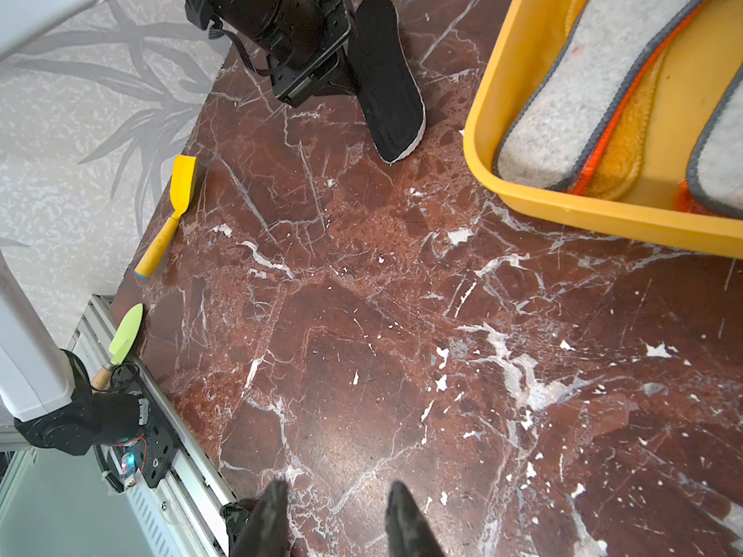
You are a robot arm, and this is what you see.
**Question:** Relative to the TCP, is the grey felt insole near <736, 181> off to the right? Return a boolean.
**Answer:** true

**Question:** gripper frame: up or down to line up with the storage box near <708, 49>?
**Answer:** It's up in the gripper's frame.

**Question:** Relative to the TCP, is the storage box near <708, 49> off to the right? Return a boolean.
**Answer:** true

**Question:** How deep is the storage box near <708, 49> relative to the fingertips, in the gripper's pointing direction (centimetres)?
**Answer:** Still 23.2 centimetres.

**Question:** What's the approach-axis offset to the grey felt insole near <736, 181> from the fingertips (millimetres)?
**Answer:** 152 millimetres.

